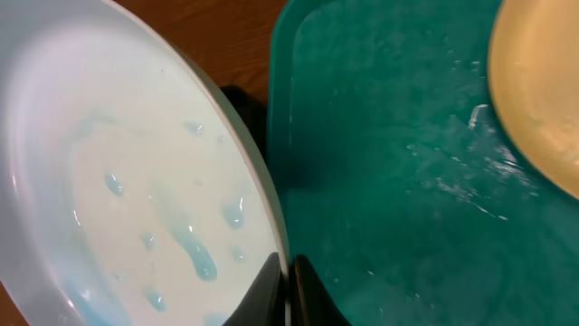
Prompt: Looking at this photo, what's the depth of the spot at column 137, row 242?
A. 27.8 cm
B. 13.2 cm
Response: B. 13.2 cm

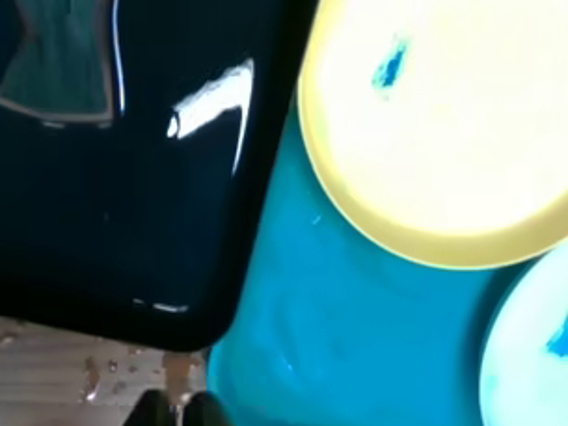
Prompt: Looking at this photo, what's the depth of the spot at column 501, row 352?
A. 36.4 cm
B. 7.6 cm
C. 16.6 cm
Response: A. 36.4 cm

